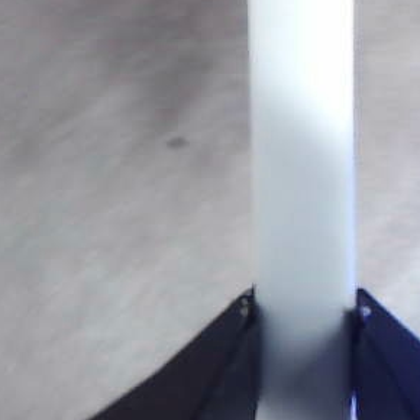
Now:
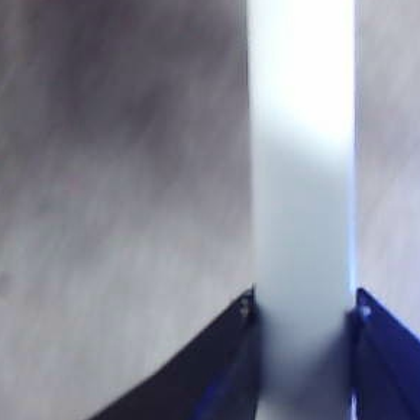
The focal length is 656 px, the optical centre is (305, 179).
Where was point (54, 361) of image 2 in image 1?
[204, 216]
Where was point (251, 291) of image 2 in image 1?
on the gripper
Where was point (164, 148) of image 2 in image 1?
hidden
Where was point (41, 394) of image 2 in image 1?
[185, 242]
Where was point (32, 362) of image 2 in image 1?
[185, 213]
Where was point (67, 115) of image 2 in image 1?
hidden
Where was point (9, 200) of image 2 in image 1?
[200, 69]
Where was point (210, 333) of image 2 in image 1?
on the gripper
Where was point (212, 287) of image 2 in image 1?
[356, 181]
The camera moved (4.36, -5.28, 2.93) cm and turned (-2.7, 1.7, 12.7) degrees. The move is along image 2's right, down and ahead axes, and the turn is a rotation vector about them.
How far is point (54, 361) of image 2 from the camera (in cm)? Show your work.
In image 1: (204, 216)
Lens distortion: small
Without the rotation = (204, 216) rotated by (2.7, -1.7, -12.7) degrees = (192, 209)
Shift in y = 209 − 361 = -152 px
Pixels from centre = 209 − 179 = 30 px
Depth = (focal length × move down − pixels from centre × move ahead) / shift = (656 × (-5.28) − 30 × 2.93) / (-152) = (-3463.68 − 87.9) / (-152) = -3551.58 / (-152) = 23.4 cm
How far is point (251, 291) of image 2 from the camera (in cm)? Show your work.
In image 1: it moves with the camera, so can't triangulate
Depth by eye ≈ 13.0 cm
